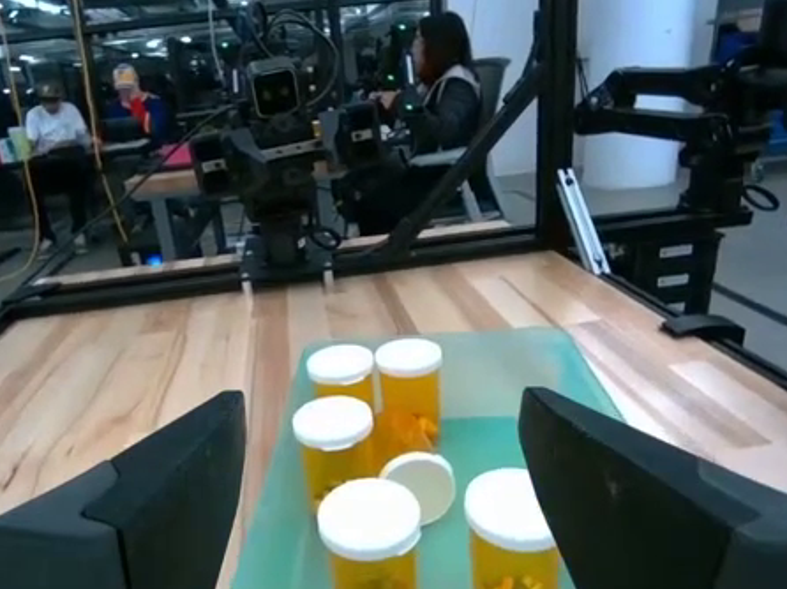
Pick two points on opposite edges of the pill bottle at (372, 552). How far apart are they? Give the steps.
Physical size ≈ 3.7 cm
Opposite edges: (329, 552), (415, 552)
Size in pixels = 415 − 329 = 86 px
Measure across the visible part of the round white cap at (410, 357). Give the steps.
Physical size ≈ 4.5 cm
Opposite edges: (374, 357), (442, 357)
Size in pixels = 442 − 374 = 68 px
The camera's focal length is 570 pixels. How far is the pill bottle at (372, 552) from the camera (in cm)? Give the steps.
Depth = focal length × physical size ÷ size in pixels = 570 × 3.7 ÷ 86 = 24.5 cm
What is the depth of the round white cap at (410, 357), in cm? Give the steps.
Depth = focal length × physical size ÷ size in pixels = 570 × 4.5 ÷ 68 = 37.7 cm
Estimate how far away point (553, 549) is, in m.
0.240
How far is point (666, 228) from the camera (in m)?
0.793
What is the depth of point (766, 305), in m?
2.517
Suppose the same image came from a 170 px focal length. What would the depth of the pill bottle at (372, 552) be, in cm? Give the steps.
Depth = focal length × physical size ÷ size in pixels = 170 × 3.7 ÷ 86 = 7.3 cm
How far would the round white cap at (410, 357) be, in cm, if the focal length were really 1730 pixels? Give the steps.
Depth = focal length × physical size ÷ size in pixels = 1730 × 4.5 ÷ 68 = 114.5 cm
